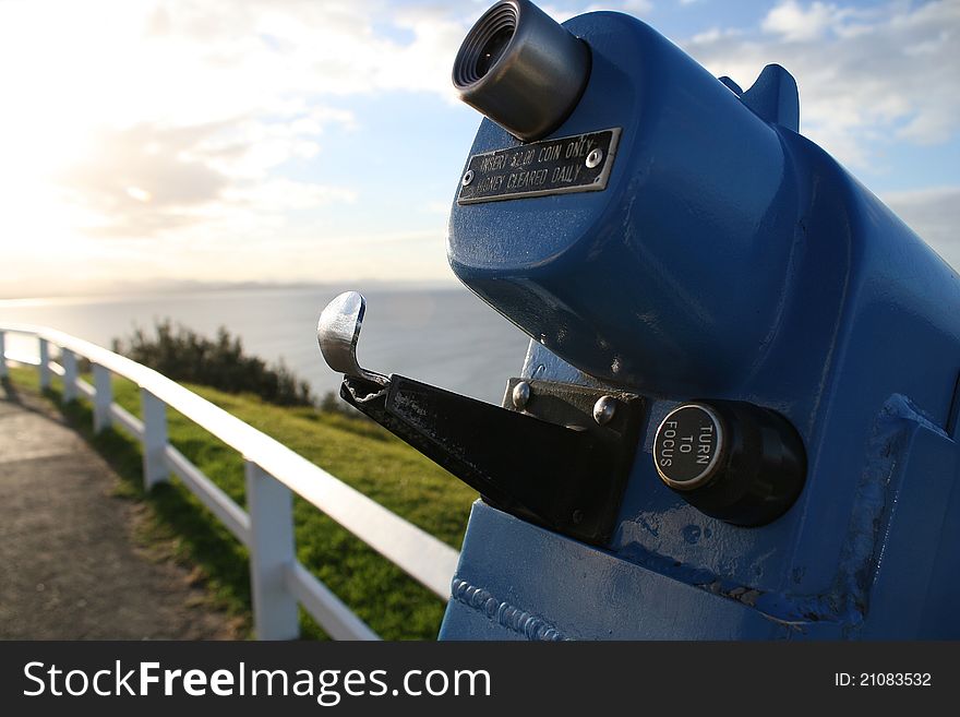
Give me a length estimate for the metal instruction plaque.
7.6 cm
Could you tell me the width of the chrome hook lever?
2.1 cm
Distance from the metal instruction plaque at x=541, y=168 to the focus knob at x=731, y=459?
16.7 cm
